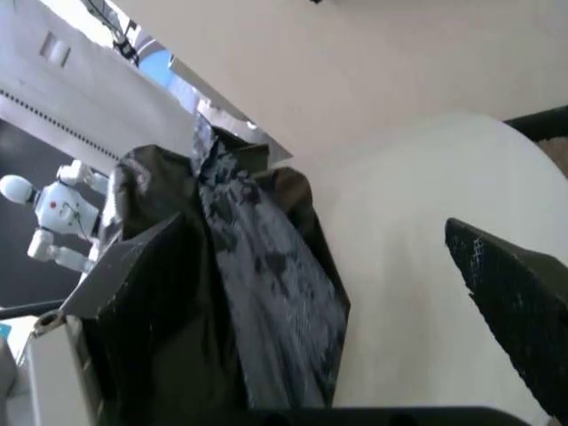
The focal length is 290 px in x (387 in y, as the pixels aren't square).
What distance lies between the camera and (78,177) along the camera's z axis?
7.459 ft

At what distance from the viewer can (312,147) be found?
0.828 meters
